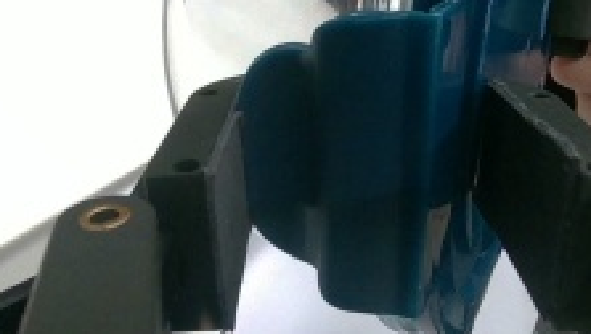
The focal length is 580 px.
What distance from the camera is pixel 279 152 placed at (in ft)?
0.341

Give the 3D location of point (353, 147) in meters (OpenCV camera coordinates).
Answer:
(0.010, -0.003, 0.094)

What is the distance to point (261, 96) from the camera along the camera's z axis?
101 millimetres

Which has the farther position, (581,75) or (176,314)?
(581,75)

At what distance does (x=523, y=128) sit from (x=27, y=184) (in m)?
0.400

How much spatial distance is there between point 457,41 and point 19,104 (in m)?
0.433

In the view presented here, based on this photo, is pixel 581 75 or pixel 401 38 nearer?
pixel 401 38

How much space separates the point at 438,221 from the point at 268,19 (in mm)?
65

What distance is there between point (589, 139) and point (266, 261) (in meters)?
0.418

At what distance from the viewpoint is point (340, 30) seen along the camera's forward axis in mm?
87

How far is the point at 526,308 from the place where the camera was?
0.617 m

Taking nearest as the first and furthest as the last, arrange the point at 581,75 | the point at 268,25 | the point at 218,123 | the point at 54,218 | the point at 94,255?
the point at 94,255
the point at 218,123
the point at 268,25
the point at 581,75
the point at 54,218

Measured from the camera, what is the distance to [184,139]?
8.9 cm

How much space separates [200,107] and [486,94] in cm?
5.2

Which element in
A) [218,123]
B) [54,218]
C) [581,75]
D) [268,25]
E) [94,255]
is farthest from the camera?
[54,218]

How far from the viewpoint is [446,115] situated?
94 millimetres

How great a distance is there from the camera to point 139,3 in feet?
1.927

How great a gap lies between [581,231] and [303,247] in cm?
5.1

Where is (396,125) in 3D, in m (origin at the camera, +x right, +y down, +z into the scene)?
(0.016, -0.007, 0.091)

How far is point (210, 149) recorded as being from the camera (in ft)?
0.276

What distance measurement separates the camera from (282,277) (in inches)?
19.15

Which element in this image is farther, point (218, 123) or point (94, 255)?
point (218, 123)

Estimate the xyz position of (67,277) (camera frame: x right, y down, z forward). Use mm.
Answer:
(-25, 12, 65)
